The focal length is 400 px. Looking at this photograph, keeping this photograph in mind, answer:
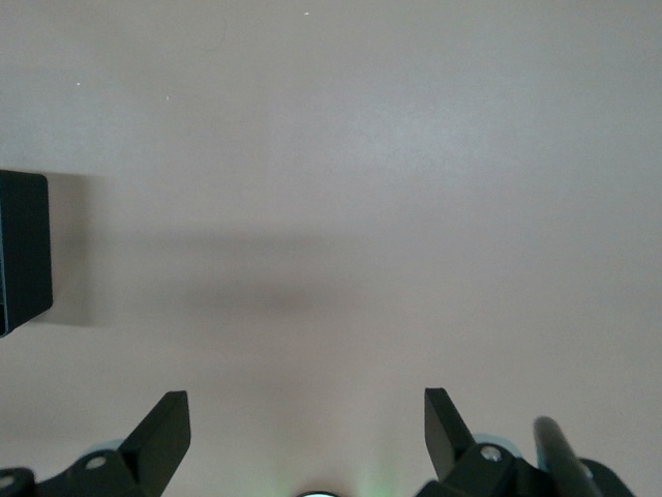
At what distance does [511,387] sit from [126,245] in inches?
26.30

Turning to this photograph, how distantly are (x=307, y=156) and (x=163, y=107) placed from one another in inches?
9.08

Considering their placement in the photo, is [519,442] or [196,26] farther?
[519,442]

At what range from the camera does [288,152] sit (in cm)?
60.6

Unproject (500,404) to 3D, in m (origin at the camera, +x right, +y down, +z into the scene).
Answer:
(0.276, 0.256, 0.660)

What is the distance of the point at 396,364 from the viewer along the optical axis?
655mm

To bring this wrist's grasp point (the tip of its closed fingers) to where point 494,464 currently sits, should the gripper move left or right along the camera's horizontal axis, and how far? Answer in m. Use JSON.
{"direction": "right", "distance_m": 0.051}

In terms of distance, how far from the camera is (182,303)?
2.144ft

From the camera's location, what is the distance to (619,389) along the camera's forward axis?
64.7 centimetres

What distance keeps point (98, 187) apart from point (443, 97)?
54.7cm

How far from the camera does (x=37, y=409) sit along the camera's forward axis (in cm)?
69.6

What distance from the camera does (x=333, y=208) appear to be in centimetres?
61.7

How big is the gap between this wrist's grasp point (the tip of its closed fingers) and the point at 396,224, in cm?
47.7

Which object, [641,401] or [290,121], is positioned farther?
[641,401]

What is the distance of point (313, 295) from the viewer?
0.64 meters

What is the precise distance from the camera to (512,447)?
66.7cm

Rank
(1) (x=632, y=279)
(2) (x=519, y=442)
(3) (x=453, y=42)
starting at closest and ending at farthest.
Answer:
(3) (x=453, y=42), (1) (x=632, y=279), (2) (x=519, y=442)

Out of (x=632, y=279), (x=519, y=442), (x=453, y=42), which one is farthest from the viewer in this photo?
(x=519, y=442)

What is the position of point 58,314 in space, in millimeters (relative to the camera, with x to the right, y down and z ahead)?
(-462, 108, 665)

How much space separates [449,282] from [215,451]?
49.7 centimetres

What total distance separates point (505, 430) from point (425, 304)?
10.25 inches

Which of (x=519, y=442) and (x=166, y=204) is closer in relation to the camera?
(x=166, y=204)

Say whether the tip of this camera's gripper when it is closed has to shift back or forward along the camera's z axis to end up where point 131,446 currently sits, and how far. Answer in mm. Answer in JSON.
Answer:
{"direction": "back", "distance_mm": 51}

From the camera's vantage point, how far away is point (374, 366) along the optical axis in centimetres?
65.7

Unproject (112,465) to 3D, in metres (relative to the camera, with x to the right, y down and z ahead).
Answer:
(-0.057, 0.056, 0.102)

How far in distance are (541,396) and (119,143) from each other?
31.00 inches

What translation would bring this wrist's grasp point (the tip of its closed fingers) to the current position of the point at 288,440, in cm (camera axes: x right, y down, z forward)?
(-6.8, 26.8, 52.3)
